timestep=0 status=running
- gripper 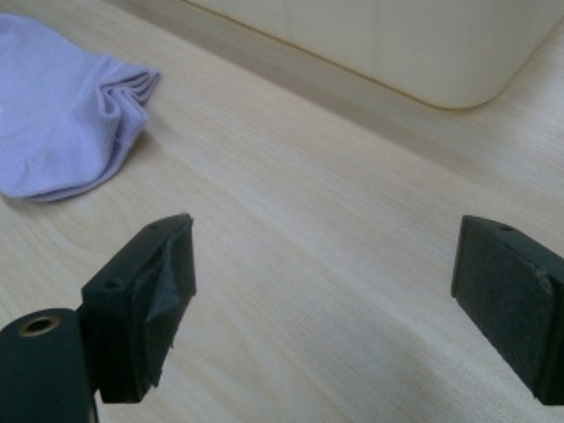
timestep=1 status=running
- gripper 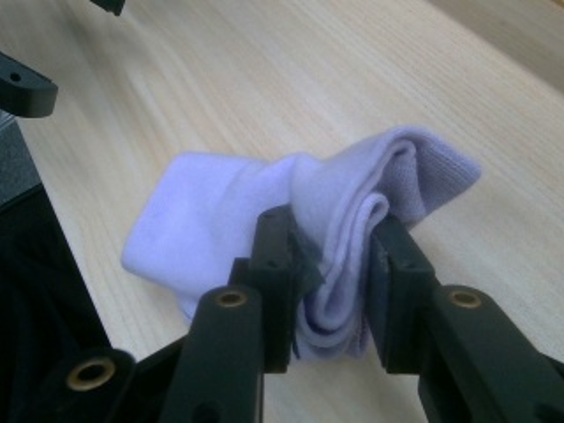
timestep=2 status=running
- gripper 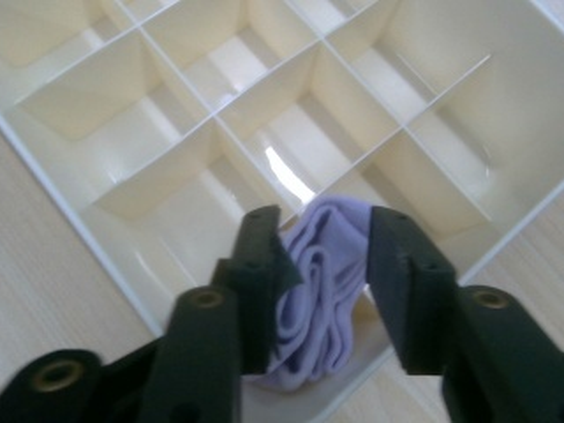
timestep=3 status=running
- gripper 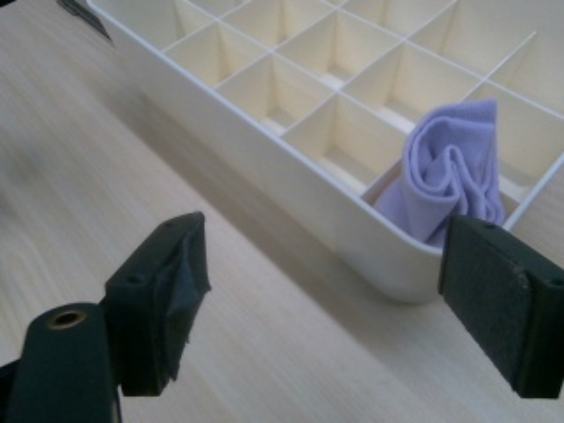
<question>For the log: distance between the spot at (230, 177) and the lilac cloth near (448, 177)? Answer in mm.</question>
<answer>144 mm</answer>
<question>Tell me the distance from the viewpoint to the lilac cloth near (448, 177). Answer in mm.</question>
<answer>154 mm</answer>
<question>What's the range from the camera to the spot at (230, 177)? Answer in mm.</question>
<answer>256 mm</answer>
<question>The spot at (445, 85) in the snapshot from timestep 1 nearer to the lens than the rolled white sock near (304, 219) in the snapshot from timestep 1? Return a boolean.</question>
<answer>false</answer>
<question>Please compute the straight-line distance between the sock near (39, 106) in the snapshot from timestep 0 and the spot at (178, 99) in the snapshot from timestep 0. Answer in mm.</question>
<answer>82 mm</answer>
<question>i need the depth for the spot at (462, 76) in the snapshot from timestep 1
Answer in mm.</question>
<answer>141 mm</answer>
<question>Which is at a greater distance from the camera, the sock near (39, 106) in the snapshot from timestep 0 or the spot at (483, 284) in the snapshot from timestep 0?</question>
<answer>the sock near (39, 106) in the snapshot from timestep 0</answer>
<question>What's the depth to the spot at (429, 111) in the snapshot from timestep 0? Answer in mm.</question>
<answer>184 mm</answer>
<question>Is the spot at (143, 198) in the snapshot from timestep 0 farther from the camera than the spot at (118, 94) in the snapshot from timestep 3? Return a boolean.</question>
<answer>false</answer>
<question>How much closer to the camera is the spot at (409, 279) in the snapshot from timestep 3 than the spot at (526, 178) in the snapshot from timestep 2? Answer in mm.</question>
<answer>29 mm</answer>
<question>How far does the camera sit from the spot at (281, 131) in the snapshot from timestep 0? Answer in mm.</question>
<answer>188 mm</answer>
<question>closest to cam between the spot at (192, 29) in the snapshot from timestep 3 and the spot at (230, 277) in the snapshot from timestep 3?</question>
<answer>the spot at (230, 277) in the snapshot from timestep 3</answer>
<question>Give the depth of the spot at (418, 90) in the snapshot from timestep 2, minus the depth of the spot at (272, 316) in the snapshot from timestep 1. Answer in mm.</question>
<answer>152 mm</answer>
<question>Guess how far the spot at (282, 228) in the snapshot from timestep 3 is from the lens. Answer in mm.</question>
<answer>232 mm</answer>
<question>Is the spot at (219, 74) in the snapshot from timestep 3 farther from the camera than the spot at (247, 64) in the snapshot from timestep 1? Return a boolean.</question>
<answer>true</answer>
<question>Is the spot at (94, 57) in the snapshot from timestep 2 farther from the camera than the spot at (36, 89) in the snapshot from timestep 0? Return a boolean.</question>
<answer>false</answer>
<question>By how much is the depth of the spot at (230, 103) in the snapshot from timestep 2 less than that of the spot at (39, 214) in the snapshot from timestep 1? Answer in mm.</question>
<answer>170 mm</answer>
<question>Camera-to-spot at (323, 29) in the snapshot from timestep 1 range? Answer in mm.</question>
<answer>163 mm</answer>
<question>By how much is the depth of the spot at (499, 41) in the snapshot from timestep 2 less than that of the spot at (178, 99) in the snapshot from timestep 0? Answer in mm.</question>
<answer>36 mm</answer>
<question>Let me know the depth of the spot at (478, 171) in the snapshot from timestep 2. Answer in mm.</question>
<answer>216 mm</answer>
